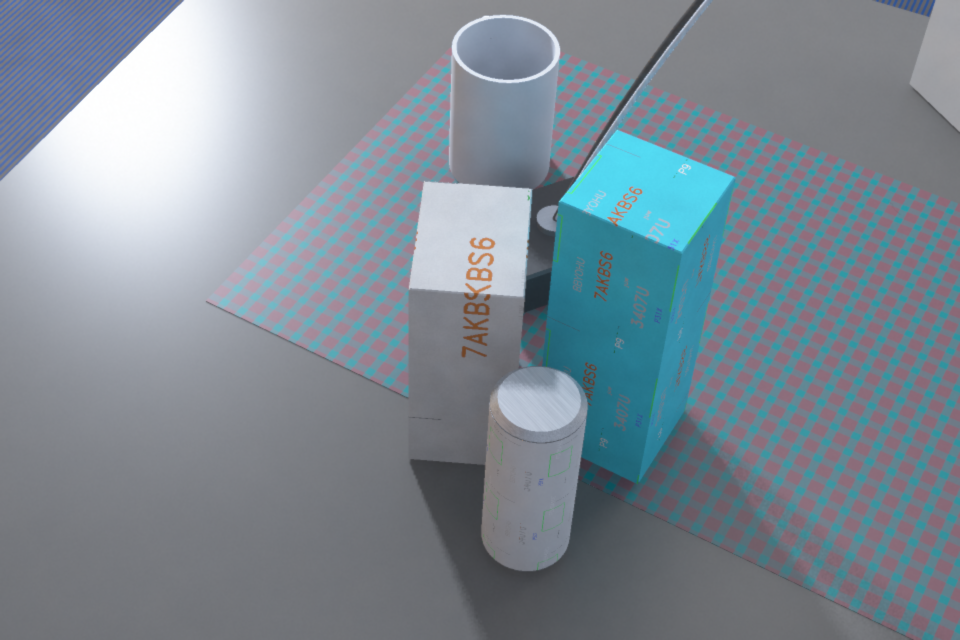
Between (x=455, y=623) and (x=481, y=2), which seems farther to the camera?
(x=481, y=2)

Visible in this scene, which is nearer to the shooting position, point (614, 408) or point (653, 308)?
point (653, 308)

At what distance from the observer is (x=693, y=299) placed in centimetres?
87.1

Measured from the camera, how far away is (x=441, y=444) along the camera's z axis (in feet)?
3.094

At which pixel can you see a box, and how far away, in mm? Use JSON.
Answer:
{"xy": [634, 293], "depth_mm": 836}

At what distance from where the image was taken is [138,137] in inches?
45.26

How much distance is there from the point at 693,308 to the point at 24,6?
1.988 m

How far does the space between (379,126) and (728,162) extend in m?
0.267

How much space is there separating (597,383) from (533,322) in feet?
0.465

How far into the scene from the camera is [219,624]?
87.5 centimetres

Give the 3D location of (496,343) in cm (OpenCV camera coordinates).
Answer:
(0.9, 1.3, 86.9)

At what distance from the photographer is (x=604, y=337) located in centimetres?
87.4

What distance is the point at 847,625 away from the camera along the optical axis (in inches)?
35.00

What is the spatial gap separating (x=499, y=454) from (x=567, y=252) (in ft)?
0.385

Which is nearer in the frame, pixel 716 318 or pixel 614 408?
pixel 614 408

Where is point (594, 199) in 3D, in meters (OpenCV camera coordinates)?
(0.062, -0.065, 0.821)

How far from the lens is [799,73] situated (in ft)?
4.032

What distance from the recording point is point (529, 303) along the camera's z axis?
1.036 m
